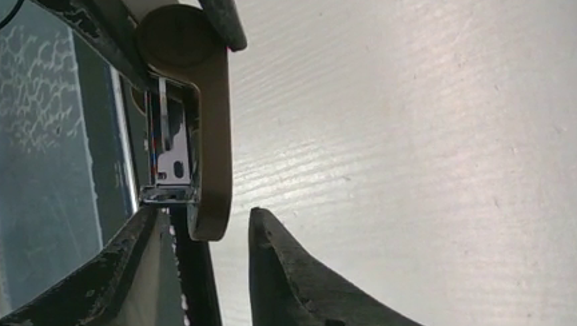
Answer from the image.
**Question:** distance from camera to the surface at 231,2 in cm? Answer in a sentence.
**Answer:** The estimated depth of the surface at 231,2 from the camera is 14 cm.

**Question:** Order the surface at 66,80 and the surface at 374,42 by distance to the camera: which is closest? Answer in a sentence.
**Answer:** Weighing the surface at 66,80 against the surface at 374,42 for camera distance, the nearer is the surface at 374,42.

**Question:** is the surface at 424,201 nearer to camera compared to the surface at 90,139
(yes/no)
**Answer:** Yes.

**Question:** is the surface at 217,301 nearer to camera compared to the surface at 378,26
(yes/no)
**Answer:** No.

